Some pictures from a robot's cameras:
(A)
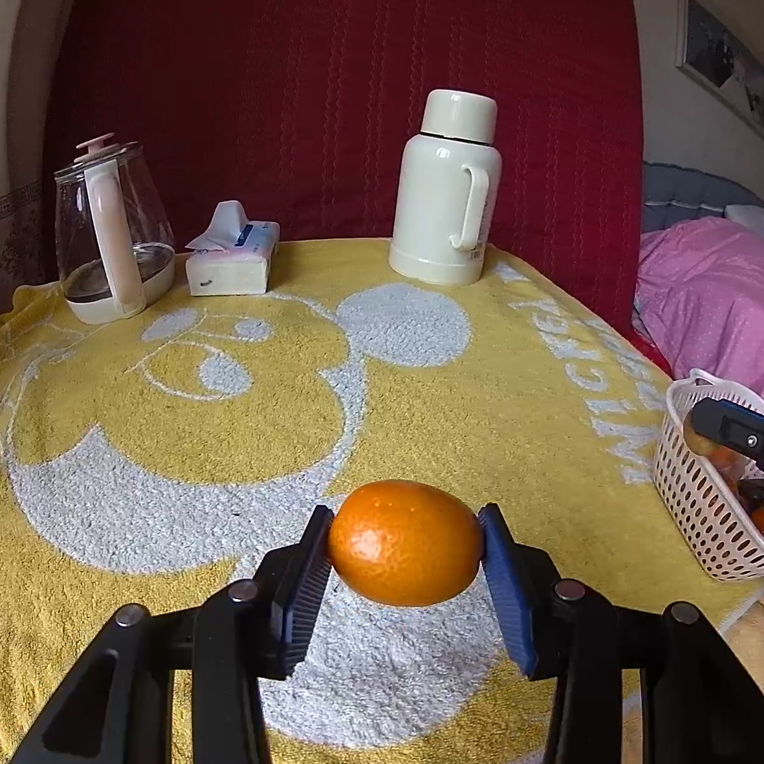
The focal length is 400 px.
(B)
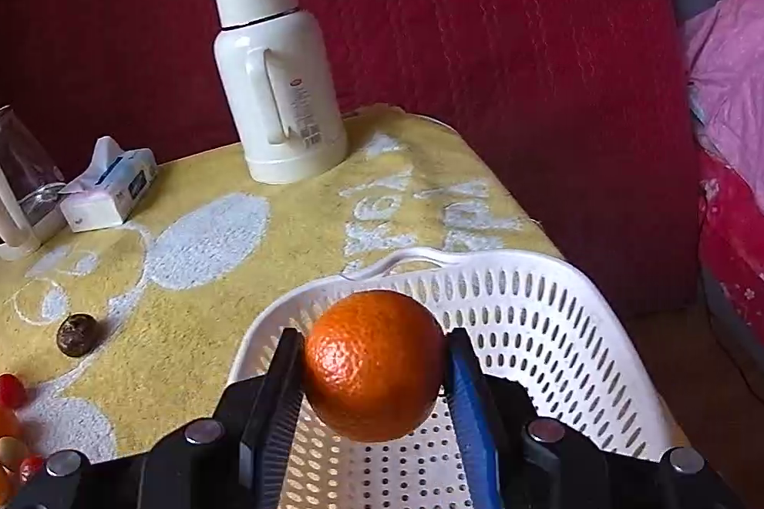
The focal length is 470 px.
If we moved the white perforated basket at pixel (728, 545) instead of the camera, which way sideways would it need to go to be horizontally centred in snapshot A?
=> left
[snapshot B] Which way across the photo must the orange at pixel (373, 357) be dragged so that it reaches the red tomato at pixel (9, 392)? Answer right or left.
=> left
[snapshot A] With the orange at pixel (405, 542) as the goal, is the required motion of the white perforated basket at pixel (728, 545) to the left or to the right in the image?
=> left
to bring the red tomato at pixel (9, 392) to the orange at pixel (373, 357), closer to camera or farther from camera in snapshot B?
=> closer
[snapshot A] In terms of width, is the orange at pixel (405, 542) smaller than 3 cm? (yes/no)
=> no
